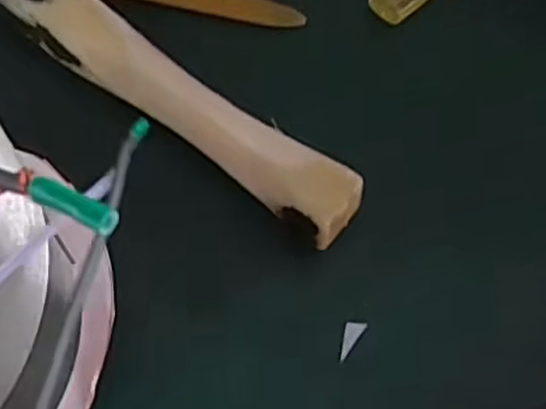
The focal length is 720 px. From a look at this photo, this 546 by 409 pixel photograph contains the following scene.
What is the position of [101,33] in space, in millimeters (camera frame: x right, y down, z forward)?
(-84, -82, 350)

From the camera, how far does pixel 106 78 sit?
0.35 meters

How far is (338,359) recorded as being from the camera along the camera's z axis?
1.018 ft

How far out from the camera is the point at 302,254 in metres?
0.33

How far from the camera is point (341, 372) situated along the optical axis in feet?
1.01

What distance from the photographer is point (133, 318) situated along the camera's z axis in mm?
303

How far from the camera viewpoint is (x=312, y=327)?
317 millimetres

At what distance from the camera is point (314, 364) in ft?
1.01

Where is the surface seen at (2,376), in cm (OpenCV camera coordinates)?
(-8.0, 5.1, 20.5)

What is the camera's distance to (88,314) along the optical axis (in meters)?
0.30

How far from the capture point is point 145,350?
0.30 meters

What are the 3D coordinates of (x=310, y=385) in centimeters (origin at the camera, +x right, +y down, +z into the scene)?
(1.5, 7.8, 30.3)
